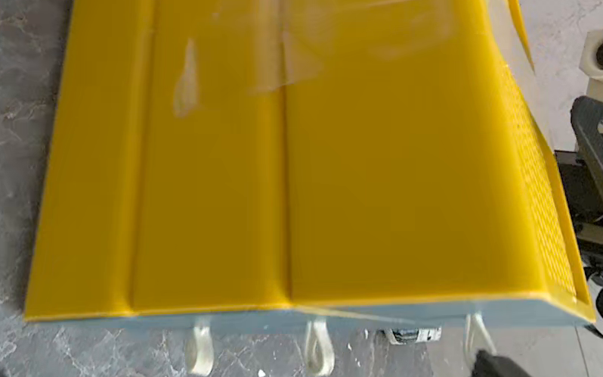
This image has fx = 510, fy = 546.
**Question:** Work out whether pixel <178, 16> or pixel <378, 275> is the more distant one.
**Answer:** pixel <178, 16>

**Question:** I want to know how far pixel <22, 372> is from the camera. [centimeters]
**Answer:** around 23.9 cm

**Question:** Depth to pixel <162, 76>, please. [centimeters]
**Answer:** around 21.4 cm

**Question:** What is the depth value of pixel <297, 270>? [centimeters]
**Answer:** around 16.8 cm

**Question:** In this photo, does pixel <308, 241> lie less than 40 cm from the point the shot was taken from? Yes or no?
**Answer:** yes

